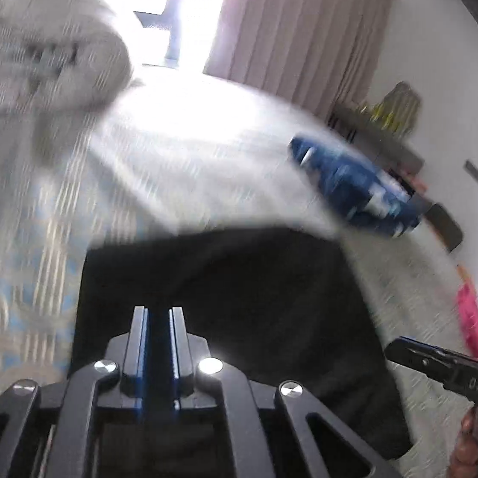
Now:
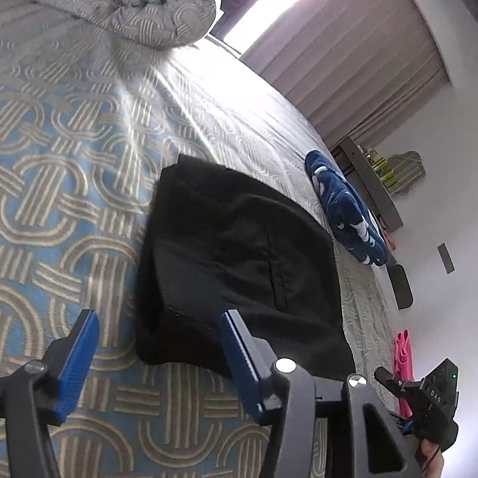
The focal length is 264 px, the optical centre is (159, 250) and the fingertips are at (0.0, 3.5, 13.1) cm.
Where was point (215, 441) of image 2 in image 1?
out of view
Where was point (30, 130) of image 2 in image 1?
out of view
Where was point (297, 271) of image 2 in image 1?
[298, 307]
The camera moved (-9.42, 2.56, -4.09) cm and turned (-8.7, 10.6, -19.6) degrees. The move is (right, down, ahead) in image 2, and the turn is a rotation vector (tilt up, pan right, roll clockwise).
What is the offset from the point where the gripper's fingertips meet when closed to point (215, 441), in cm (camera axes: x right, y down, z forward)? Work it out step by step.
Same point in image 1: out of view, so can't triangulate
Estimated depth ≈ 13.7 cm
Right of the camera ≈ 3.7 cm
Down from the camera ≈ 12.6 cm
From the fingertips = (right, down, depth) - fingertips = (3.7, 12.6, 13.7) - (0.0, 3.5, 13.1) = (3.7, 9.1, 0.6) cm
Between the fingers? no
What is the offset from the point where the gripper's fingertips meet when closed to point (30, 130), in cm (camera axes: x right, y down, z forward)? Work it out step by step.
Same point in image 1: out of view, so can't triangulate
Estimated depth ≈ 18.7 cm
Right of the camera ≈ -10.9 cm
Down from the camera ≈ -10.2 cm
From the fingertips = (right, down, depth) - fingertips = (-10.9, -10.2, 18.7) - (0.0, 3.5, 13.1) = (-10.9, -13.7, 5.6) cm
Between the fingers? no
